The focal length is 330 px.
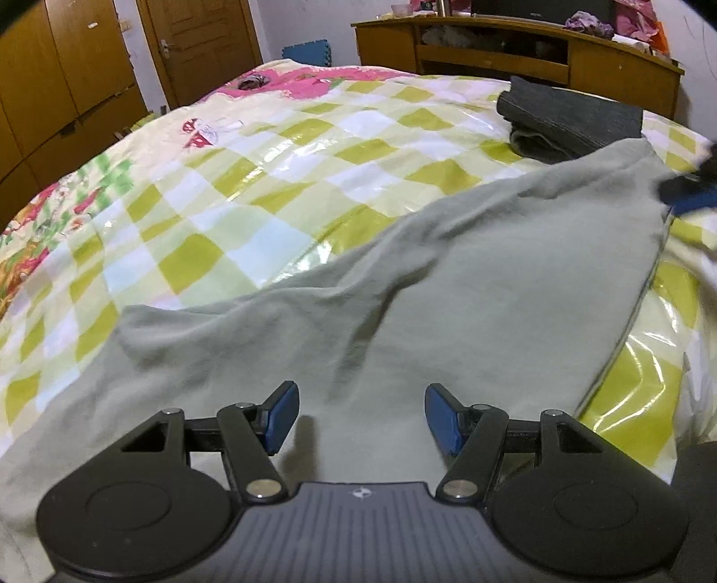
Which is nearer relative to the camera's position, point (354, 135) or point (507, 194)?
point (507, 194)

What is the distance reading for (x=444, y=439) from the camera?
0.355 ft

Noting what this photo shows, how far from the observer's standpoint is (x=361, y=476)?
13.9cm

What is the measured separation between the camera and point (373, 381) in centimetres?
17.3

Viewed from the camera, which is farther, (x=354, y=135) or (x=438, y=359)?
(x=354, y=135)

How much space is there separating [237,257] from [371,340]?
5.71 inches

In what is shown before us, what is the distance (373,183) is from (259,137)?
24.2 centimetres

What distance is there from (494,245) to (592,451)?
169mm

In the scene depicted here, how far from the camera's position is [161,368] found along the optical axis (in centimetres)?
18.2

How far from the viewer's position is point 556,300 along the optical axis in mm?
173

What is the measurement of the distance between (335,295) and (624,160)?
310 mm

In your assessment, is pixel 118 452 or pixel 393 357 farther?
pixel 393 357

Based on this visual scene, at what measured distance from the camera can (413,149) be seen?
1.100 ft

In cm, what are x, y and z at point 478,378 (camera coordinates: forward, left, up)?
(15.8, -5.9, -3.5)

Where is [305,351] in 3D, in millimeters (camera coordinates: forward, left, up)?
(185, 31, -24)

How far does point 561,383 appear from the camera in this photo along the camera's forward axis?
0.471 feet

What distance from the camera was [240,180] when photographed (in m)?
0.363

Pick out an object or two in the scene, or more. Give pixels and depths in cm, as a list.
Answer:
- wooden headboard shelf (516, 50): 84.3 cm
- bed (251, 180): 36.0 cm
